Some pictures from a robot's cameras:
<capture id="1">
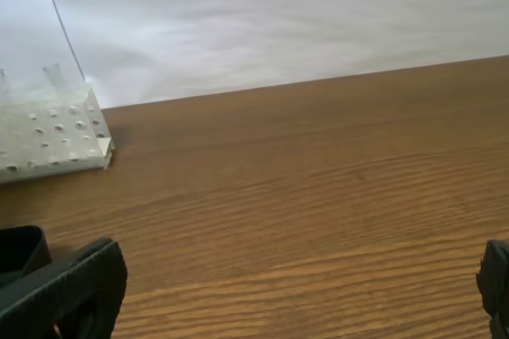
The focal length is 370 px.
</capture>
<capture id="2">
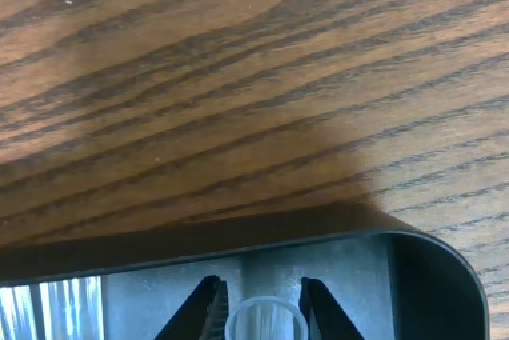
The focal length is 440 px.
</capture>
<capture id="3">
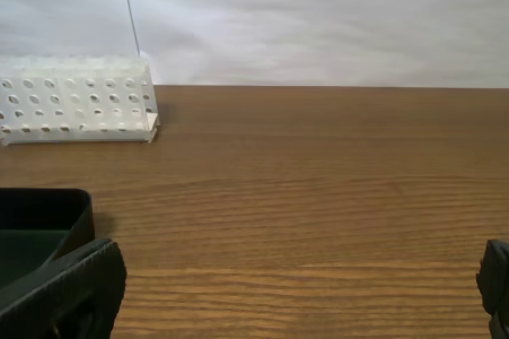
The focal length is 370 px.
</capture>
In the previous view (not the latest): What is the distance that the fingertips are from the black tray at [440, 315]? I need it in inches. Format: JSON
{"answer_in": 1.9}

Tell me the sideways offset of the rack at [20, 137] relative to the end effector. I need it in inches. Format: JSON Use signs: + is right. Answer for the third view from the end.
{"right_in": -13.2}

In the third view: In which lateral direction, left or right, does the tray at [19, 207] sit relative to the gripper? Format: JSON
{"answer": "left"}

